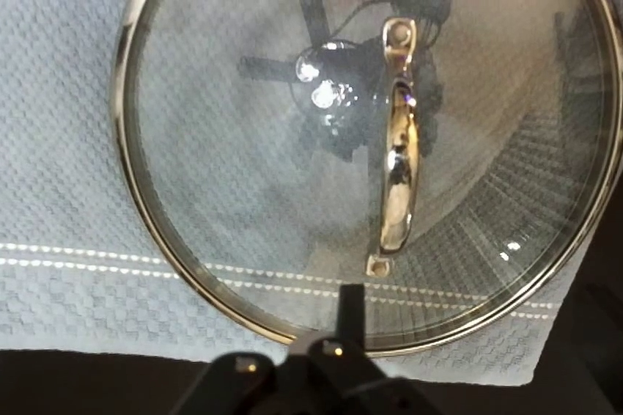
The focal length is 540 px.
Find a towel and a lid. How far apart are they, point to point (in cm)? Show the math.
Towel: at (13, 169), depth ~ 25.8 cm
Lid: at (256, 169), depth ~ 27.2 cm
Gap across the image ~ 11.3 cm
Depth gap = 27.2 - 25.8 = 1.4 cm
Distance = sqrt(gap across the image**2 + depth gap**2) = sqrt(11.3**2 + 1.4**2) = 11.4 cm
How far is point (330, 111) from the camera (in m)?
0.26
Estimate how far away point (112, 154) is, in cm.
26.0
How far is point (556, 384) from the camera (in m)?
0.36
